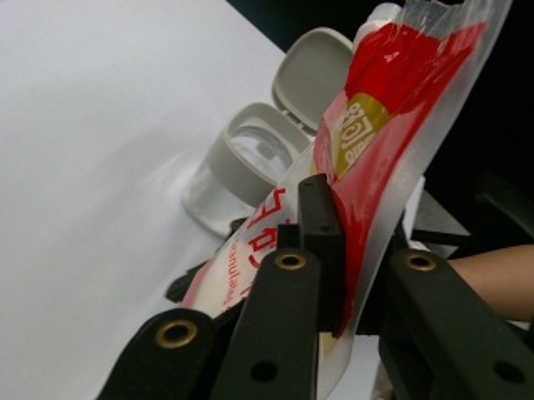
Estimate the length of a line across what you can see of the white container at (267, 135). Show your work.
Actual size ≈ 19.7 cm
Edge pixels: (199, 222), (344, 37)
Apparent size = √((344 − 199)² + (222 − 37)²) = 235 px
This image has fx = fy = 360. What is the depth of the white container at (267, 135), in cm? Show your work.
Depth = focal length × actual size / apparent size = 360 × 19.7 / 235 = 30.2 cm
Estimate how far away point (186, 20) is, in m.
0.462
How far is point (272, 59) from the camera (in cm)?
52.2
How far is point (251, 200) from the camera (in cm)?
28.2
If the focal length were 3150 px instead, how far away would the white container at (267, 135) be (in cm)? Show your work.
Depth = focal length × actual size / apparent size = 3150 × 19.7 / 235 = 264.1 cm
